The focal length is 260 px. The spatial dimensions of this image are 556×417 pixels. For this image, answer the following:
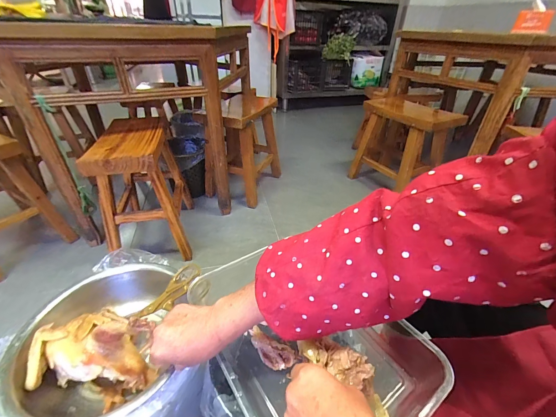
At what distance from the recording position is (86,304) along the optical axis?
0.538 m

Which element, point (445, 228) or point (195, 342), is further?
point (195, 342)

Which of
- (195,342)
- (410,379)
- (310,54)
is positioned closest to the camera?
(195,342)

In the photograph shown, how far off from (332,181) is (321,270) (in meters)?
1.243

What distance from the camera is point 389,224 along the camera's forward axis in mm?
249

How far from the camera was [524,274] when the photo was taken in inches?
7.92

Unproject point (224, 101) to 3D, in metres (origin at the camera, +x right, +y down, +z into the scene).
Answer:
(-0.271, -0.541, 1.337)

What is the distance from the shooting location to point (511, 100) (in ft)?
3.880

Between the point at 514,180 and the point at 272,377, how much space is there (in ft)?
1.277

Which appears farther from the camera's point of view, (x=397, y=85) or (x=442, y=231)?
(x=397, y=85)

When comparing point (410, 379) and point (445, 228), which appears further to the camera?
point (410, 379)

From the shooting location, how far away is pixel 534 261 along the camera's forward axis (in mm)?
193

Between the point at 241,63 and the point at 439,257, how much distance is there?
4.384ft

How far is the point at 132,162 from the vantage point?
742mm

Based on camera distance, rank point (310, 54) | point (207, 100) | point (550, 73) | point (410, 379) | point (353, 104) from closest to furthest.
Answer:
point (410, 379), point (207, 100), point (550, 73), point (310, 54), point (353, 104)

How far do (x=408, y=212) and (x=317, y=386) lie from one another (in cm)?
17.7

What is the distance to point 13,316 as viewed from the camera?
0.796 meters

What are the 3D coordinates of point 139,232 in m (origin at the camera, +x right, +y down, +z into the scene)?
(-0.600, 0.106, 1.144)

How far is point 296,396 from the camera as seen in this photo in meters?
0.245

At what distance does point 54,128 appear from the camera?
4.136 feet

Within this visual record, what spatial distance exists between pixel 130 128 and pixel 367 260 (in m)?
0.947

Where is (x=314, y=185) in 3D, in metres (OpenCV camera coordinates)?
(0.197, -0.122, 1.430)

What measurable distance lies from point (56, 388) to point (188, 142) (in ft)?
3.630
